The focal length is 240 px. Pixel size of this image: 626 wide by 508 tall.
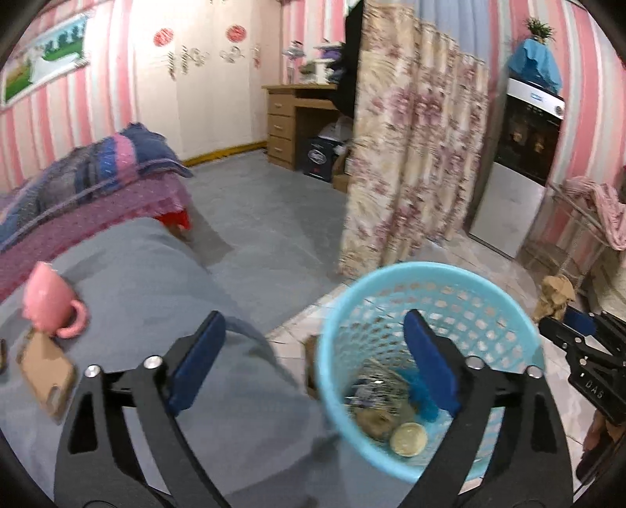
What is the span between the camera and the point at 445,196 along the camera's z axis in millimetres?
945

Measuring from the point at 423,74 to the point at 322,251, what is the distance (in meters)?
0.847

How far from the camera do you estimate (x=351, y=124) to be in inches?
60.94

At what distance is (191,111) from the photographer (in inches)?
71.64

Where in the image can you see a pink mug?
[53,303]

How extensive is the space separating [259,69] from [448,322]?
276.3 cm

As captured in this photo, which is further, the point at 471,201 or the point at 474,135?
the point at 471,201

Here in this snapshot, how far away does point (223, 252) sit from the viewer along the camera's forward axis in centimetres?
108.6

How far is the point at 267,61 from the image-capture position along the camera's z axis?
2.016 meters

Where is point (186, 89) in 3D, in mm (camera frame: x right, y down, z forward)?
(-1177, -1480, 1654)

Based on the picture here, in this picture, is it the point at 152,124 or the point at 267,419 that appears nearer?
the point at 267,419

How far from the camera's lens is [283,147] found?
1.915 meters

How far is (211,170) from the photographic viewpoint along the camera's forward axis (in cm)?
199.6

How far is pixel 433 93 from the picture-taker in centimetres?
55.8

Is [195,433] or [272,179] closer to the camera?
[195,433]

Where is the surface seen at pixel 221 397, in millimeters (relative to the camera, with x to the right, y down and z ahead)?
(-70, 115, 151)

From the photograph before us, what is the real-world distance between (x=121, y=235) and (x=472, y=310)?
528 millimetres

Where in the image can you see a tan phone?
(47,375)

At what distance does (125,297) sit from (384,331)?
1.099 ft
